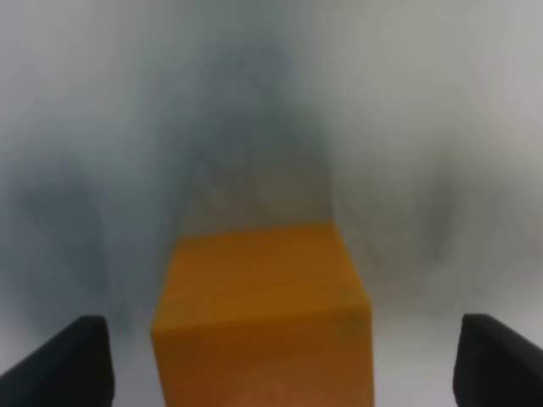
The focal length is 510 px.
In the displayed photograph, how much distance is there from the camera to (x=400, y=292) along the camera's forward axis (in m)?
0.149

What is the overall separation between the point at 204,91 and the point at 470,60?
0.211 feet

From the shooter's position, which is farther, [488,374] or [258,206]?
[258,206]

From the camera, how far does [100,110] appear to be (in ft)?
0.405

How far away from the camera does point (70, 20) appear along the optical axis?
0.379ft

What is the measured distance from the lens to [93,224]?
0.134 metres

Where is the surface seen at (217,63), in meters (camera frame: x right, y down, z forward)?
(-0.014, -0.034, 0.121)

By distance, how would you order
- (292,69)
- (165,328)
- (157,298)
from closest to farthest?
(165,328), (292,69), (157,298)

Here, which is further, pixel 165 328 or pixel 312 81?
pixel 312 81

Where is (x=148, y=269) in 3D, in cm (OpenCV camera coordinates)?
(-3.5, 1.7, 14.1)

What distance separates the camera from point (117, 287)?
14.2 cm

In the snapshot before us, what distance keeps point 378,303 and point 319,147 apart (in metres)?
0.051

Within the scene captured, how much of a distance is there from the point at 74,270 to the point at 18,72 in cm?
5.2

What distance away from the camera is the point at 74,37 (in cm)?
11.7

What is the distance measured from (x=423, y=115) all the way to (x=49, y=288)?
109 millimetres

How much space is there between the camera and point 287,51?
0.121m

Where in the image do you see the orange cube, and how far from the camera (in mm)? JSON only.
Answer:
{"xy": [264, 297], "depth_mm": 109}

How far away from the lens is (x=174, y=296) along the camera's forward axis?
0.112 metres
